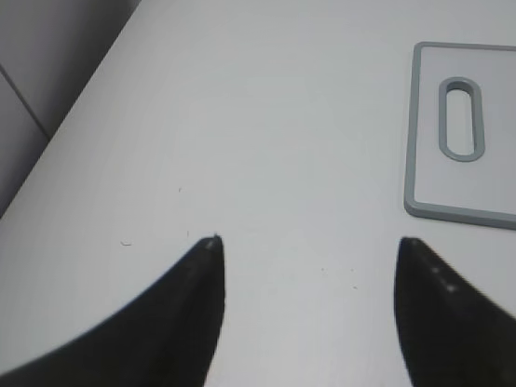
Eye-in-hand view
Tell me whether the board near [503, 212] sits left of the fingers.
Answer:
nope
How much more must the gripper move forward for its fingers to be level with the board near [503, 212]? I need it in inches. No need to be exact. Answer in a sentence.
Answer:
The approach-axis offset between the TCP and the board near [503, 212] is 9 in.
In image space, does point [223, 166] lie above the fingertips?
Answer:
Yep.
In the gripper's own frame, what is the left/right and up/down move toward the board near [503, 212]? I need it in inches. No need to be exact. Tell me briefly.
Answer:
You'd move 6 in to the right and 4 in down.
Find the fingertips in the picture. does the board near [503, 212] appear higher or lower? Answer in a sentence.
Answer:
In the picture, the board near [503, 212] appears higher than the fingertips.
